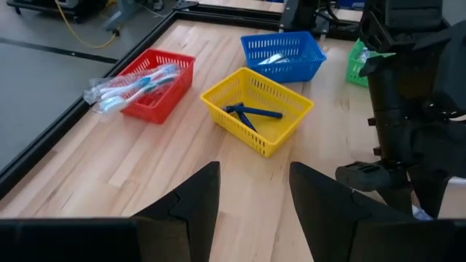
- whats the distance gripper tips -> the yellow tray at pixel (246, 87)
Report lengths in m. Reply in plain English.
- The yellow tray lies roughly 0.357 metres from the fingertips.
